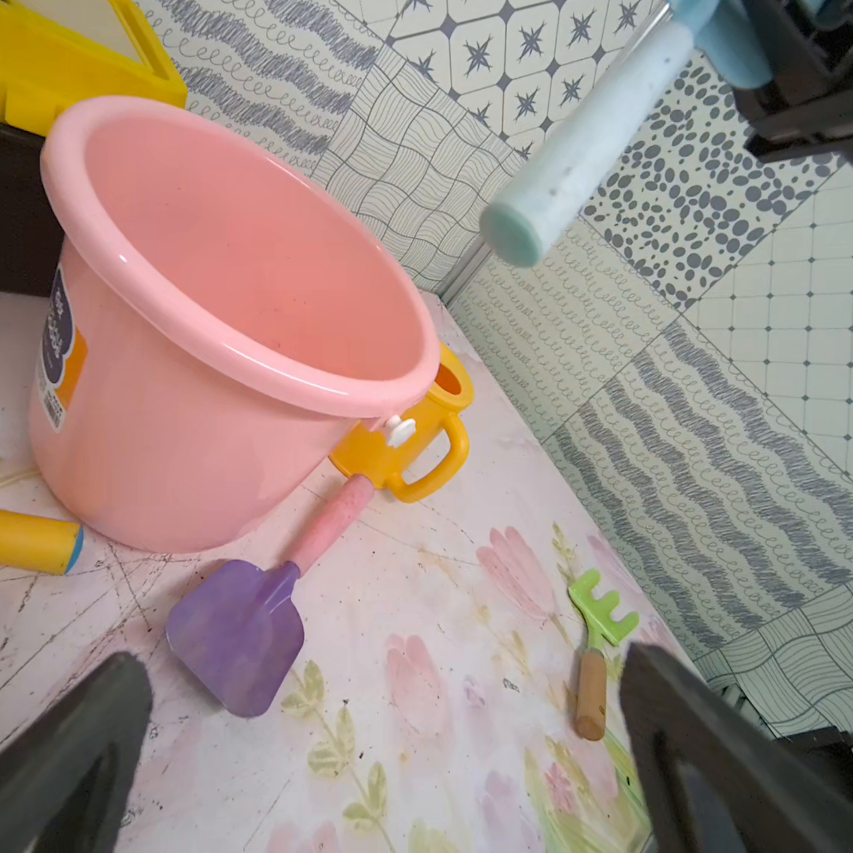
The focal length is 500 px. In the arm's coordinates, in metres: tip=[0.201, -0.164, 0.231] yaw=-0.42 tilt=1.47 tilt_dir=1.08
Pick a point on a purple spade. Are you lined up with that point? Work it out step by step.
Purple spade: pixel (235, 638)
Going straight down, the gripper lands: below the image
Offset right in the image: about 0.028 m
Offset up in the image: about 0.122 m
Image right, in the arm's axes = (cos(yaw), sin(yaw)) = (cos(-0.42), sin(-0.42)) = (0.913, -0.408)
Image up, in the arm's axes = (-sin(yaw), cos(yaw)) = (0.408, 0.913)
Move = offset right * image right + offset up * image up = 0.028 * (0.913, -0.408) + 0.122 * (0.408, 0.913) = (0.075, 0.100) m
New position = tip + move = (0.201, -0.164) + (0.075, 0.100) = (0.276, -0.064) m
Distance to move = sqrt(0.075^2 + 0.100^2) = 0.125 m
Lined up (within 0.02 m)? 0.125 >= 0.02, so no
